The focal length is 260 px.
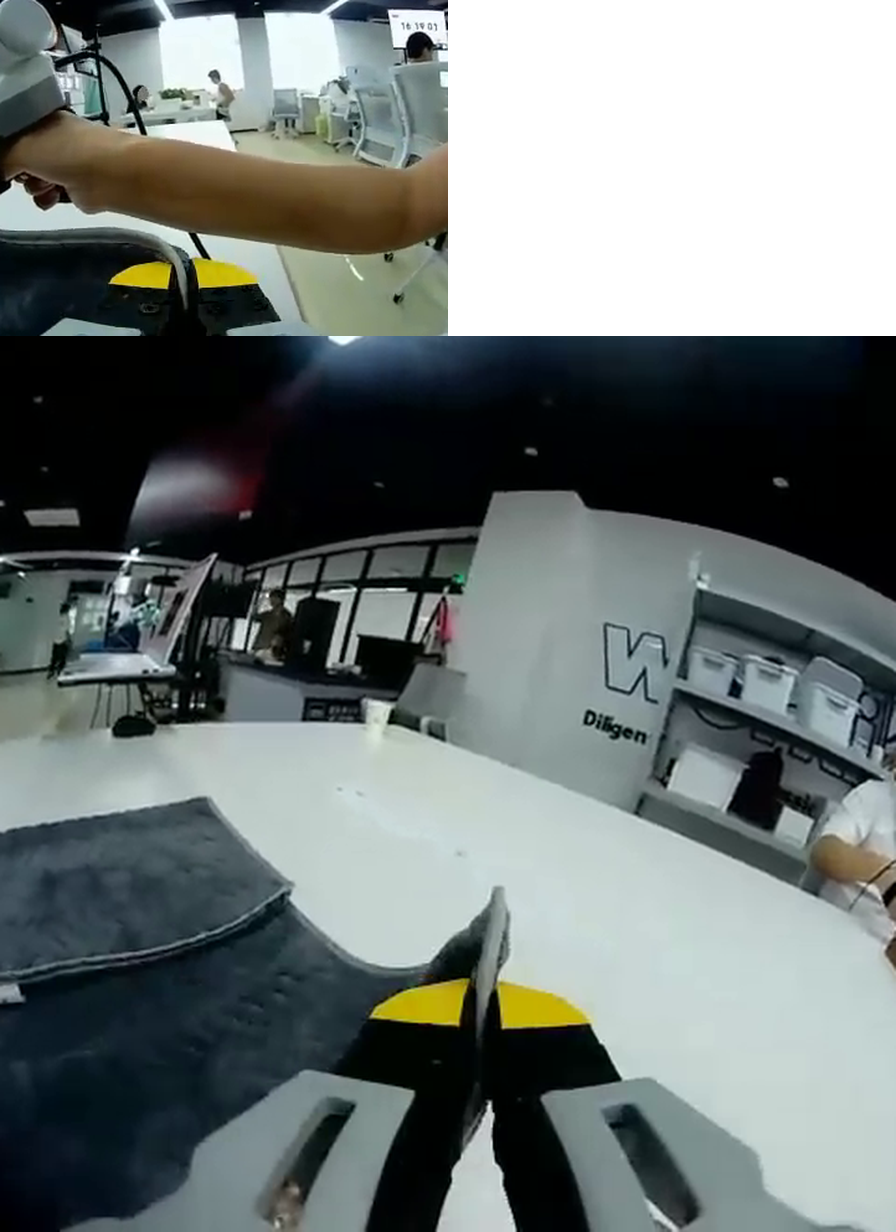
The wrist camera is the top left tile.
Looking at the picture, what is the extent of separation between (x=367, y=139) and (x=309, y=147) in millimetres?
2586

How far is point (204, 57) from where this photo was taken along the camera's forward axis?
200.74 inches

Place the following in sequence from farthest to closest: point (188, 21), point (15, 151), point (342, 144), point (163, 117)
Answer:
1. point (188, 21)
2. point (342, 144)
3. point (163, 117)
4. point (15, 151)

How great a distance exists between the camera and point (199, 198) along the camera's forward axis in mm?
129

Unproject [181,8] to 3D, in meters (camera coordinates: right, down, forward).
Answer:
(-0.780, -3.317, 4.745)

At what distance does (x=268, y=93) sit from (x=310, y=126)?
1200 millimetres

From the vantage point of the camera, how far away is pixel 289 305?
0.197 metres

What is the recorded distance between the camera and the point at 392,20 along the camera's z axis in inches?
68.87

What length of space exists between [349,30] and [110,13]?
5296 mm

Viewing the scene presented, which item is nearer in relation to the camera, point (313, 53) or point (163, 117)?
point (163, 117)

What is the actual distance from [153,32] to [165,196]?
5710 mm

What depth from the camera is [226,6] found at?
4860 millimetres

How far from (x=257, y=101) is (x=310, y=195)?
5453 mm

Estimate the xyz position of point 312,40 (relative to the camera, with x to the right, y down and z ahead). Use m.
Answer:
(2.061, -2.744, 5.187)

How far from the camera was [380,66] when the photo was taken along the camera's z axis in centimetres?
537.5

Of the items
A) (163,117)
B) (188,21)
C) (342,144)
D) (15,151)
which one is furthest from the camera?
(188,21)

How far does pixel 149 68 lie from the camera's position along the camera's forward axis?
5.027m

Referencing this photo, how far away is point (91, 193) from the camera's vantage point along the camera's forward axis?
5.19 inches

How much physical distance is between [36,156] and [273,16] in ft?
19.729

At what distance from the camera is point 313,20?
510.9cm

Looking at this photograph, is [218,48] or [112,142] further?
[218,48]

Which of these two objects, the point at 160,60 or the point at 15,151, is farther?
the point at 160,60

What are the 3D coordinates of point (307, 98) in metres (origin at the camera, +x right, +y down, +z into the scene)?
(1.573, -1.240, 4.640)
